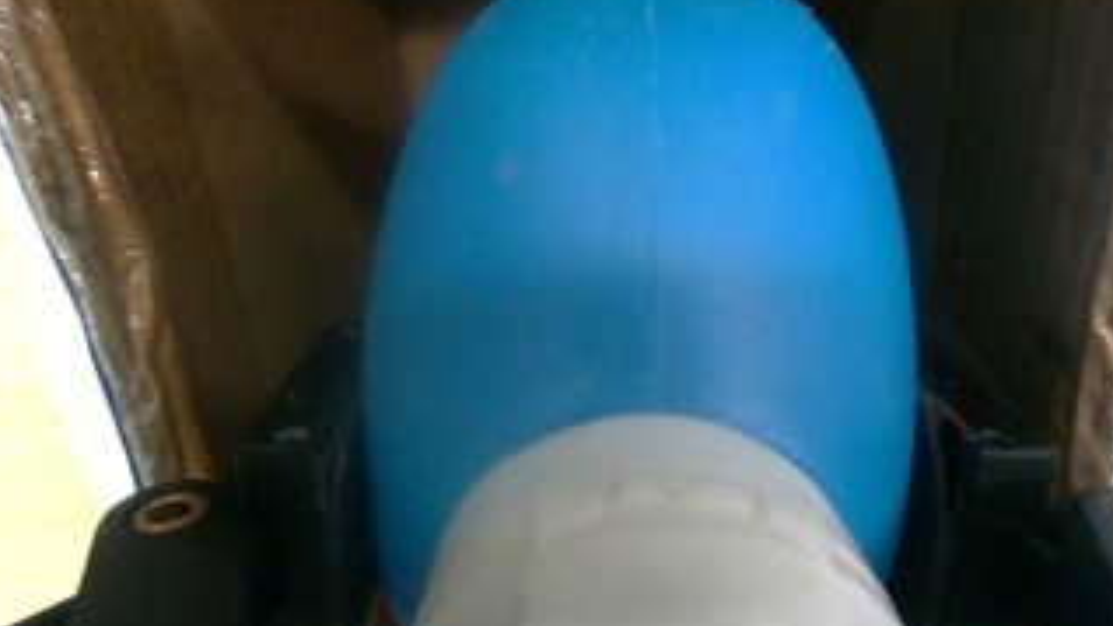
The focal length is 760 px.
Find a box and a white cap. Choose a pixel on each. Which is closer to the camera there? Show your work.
Box: at (208, 36), depth ≈ 9.6 cm
White cap: at (659, 599), depth ≈ 5.2 cm
Comparison: 5.2 < 9.6
Answer: white cap
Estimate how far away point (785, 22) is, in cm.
7.5
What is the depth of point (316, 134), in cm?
12.1
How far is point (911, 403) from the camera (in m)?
0.075
